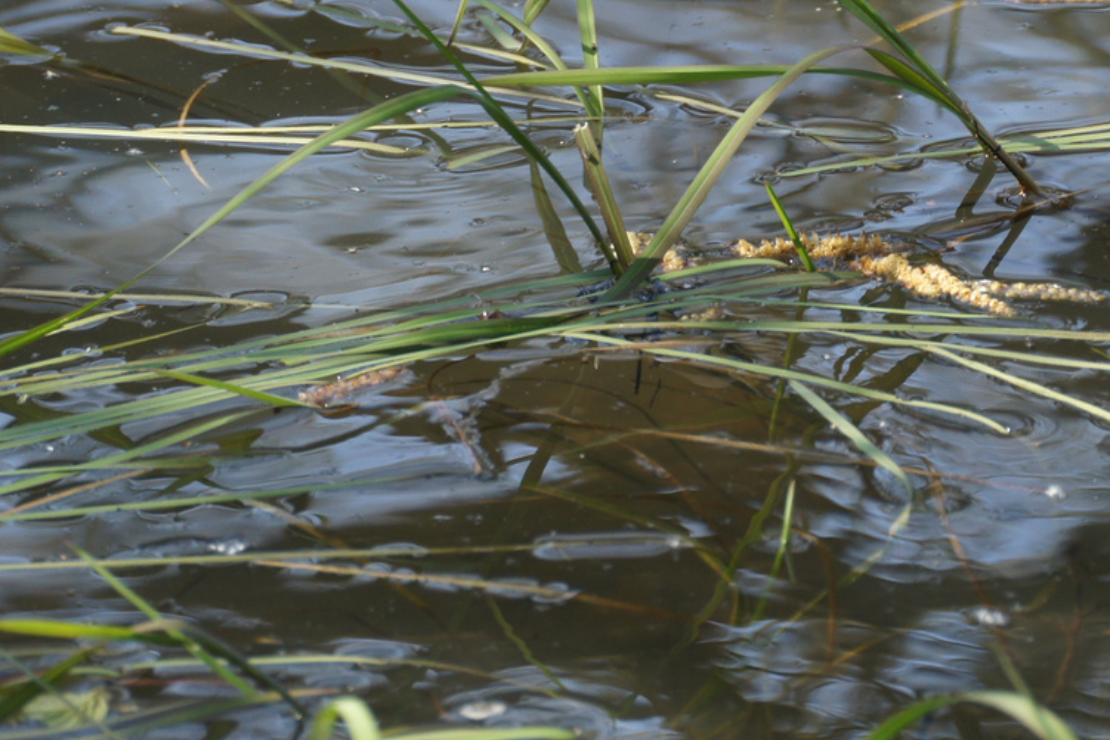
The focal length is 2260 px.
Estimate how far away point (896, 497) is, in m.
0.659
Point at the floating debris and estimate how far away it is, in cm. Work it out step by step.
Pixel: (911, 272)
Endpoints: (738, 244), (1101, 296)
Size in the image = sqrt((1101 - 738)^2 + (296 - 244)^2) = 367 px
True size: about 11.7 cm
Distance from the camera = focal length * true size / size in the image = 2260 * 11.7 / 367 = 72.0 cm
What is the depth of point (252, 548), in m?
0.648
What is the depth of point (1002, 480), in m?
0.664
